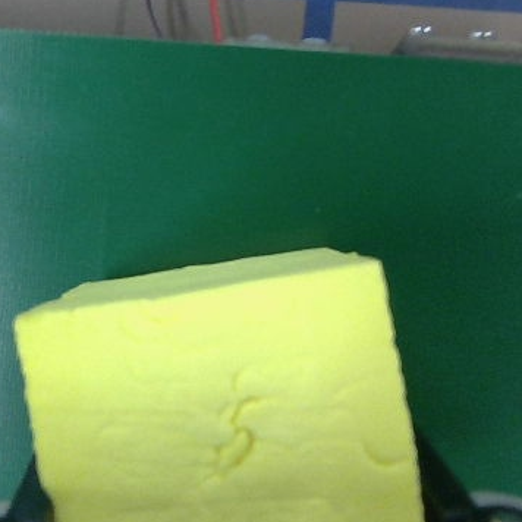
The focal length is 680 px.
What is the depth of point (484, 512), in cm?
10.9
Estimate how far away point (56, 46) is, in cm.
17.7
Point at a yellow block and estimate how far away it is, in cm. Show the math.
Pixel: (220, 412)
Endpoints: (36, 452), (403, 396)
Apparent size = √((403 − 36)² + (452 − 396)²) = 371 px
Real size ≈ 7.0 cm
Depth = focal length × real size ÷ apparent size = 680 × 7.0 ÷ 371 = 12.8 cm
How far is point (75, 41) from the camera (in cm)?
17.6
